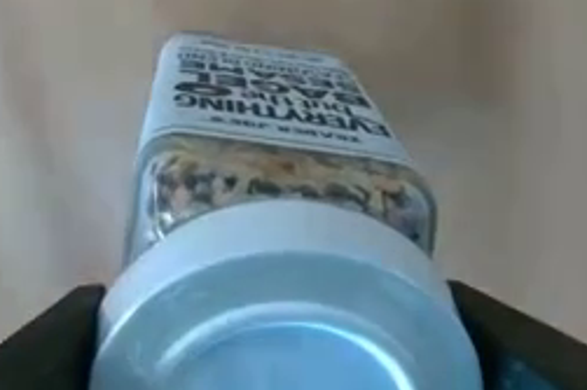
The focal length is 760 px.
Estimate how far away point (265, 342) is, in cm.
8.2
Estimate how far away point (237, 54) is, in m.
0.142
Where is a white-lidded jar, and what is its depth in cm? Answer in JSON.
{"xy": [281, 265], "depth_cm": 7.9}
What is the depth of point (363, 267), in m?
0.079
